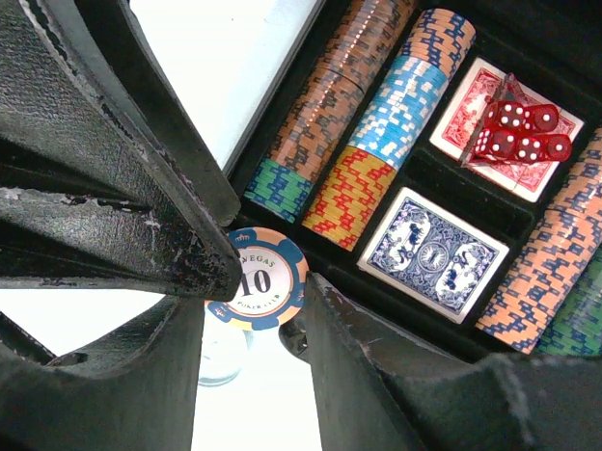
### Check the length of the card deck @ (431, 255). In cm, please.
Best guess, 9.1 cm.

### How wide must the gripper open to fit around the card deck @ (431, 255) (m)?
Roughly 0.065 m.

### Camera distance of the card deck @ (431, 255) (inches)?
Close to 11.6 in.

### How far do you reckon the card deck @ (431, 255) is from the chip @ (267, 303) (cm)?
Around 18.9 cm, point to point.

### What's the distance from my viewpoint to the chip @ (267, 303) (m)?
I'd say 0.151 m.

